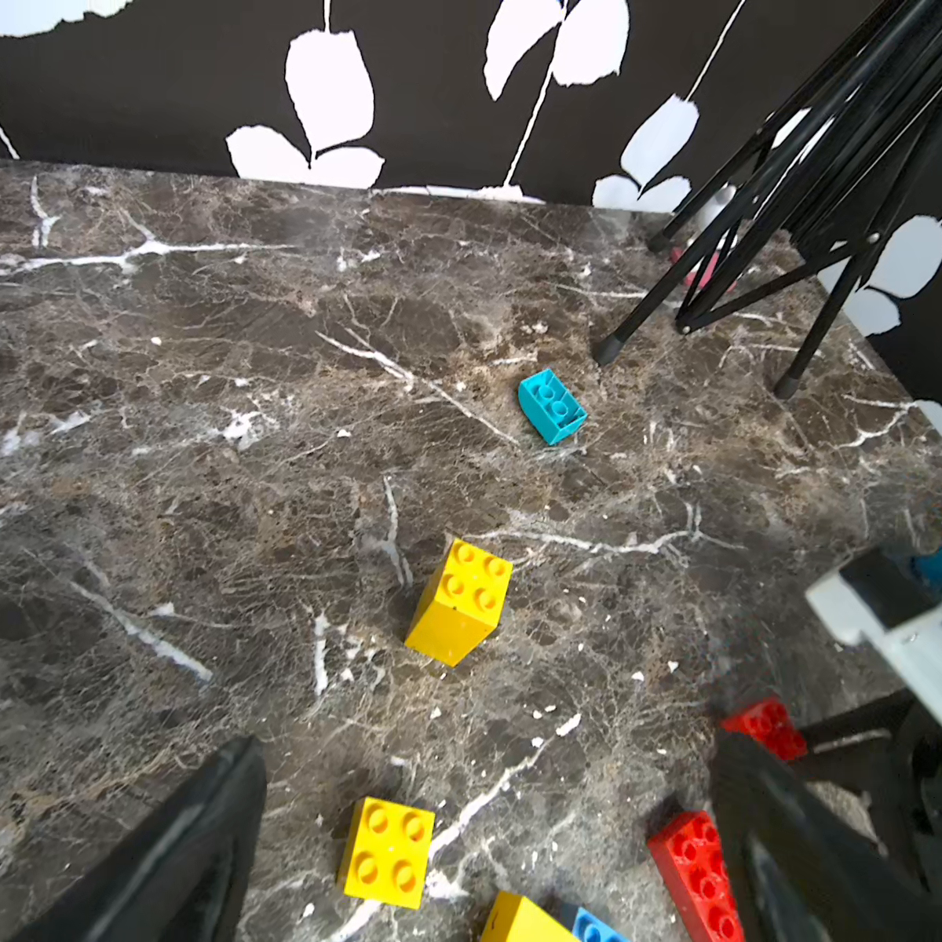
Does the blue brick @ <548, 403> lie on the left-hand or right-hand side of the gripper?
That's right.
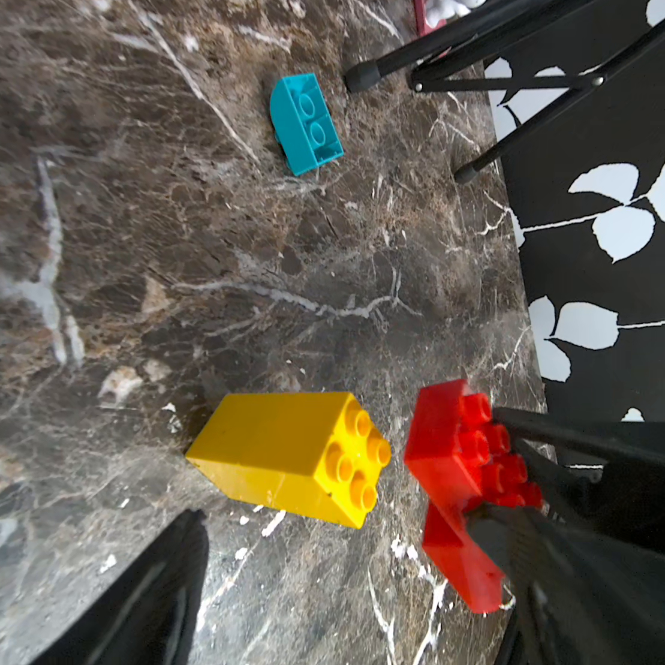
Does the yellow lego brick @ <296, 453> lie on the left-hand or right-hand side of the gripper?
That's left.
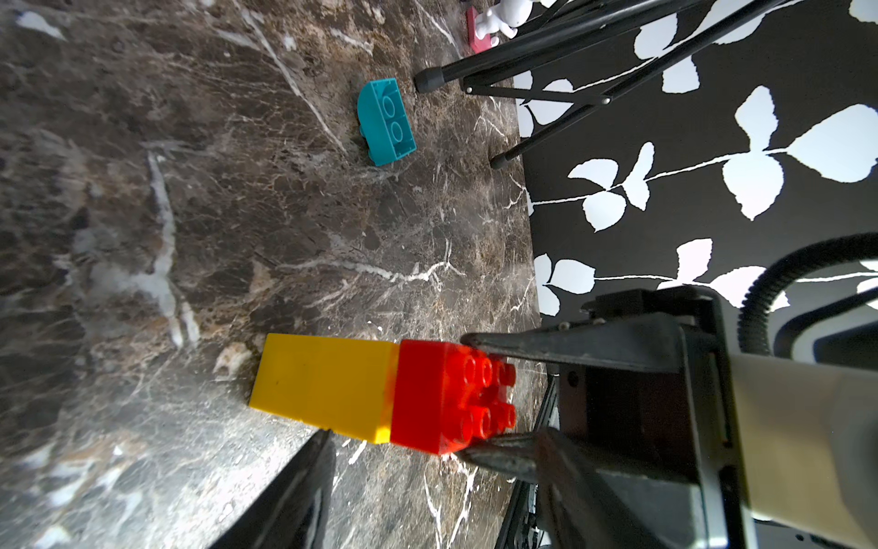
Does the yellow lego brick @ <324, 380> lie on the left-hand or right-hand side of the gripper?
That's left.
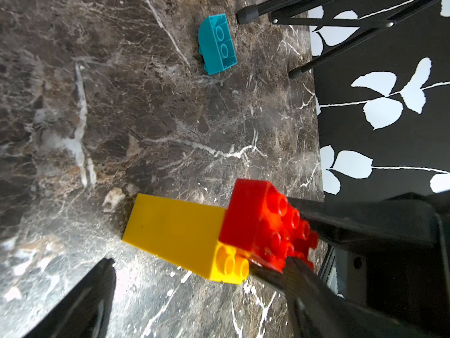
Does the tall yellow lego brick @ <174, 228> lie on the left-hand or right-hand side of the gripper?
That's left.
